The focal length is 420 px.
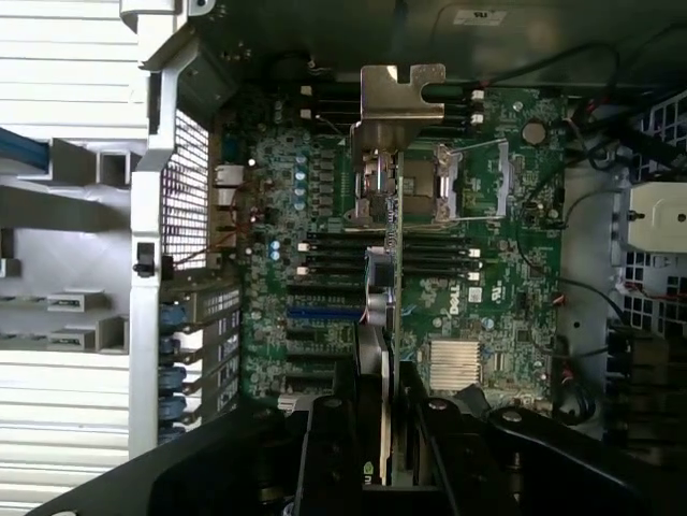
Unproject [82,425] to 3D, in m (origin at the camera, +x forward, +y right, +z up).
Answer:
(0.417, -0.260, -0.162)

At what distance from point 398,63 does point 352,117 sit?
60 mm

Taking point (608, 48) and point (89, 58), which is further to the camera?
point (89, 58)

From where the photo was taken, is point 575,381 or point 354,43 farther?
point 575,381

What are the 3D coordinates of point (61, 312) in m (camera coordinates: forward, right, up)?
(0.406, -0.273, -0.048)

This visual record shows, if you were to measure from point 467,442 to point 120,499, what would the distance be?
67mm

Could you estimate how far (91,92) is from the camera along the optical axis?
41.1 centimetres

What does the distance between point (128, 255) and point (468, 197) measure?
1.061 ft

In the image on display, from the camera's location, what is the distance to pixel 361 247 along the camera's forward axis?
1.236 ft

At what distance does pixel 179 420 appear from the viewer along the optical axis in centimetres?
27.8

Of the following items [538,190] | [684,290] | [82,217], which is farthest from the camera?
[82,217]

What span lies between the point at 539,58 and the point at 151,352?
13.29 inches

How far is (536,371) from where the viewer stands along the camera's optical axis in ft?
1.237

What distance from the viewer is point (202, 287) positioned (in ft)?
0.975

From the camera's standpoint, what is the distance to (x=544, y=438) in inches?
3.67

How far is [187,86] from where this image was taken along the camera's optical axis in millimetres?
271

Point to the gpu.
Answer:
(394, 258)

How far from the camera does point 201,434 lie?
0.093m
